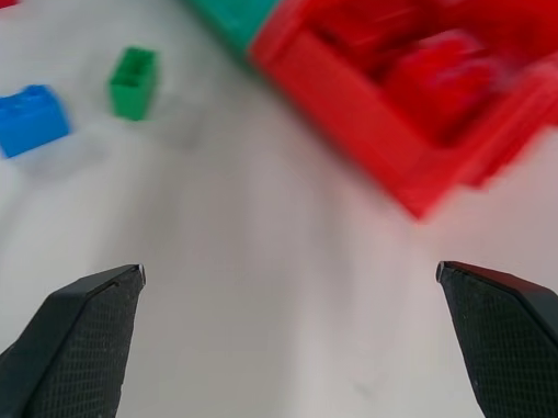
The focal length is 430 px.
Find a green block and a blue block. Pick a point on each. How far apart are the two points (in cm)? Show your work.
Green block: at (133, 82), depth ≈ 20.8 cm
Blue block: at (23, 121), depth ≈ 18.8 cm
Gap across the image ≈ 4.8 cm
Depth gap = 20.8 - 18.8 = 2.0 cm
Straight-line distance = sqrt(gap across the image^2 + depth gap^2) = sqrt(4.8^2 + 2.0^2) = 5.2 cm
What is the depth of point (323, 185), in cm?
21.7
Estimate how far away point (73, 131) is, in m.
0.22
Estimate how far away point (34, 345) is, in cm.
6.4
